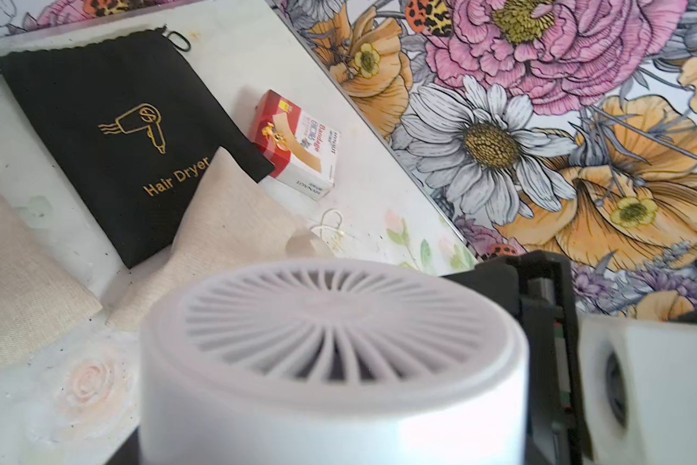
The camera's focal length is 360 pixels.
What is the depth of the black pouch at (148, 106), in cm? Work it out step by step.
Actual size ~ 19.7 cm
Opposite edges: (60, 166), (196, 75)
Apparent size = sqrt((196 - 60)**2 + (166 - 75)**2) = 164 px
Depth = focal length * actual size / apparent size = 360 * 19.7 / 164 = 43.2 cm
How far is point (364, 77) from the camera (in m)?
0.783
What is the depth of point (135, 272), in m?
0.380
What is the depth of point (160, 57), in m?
0.488
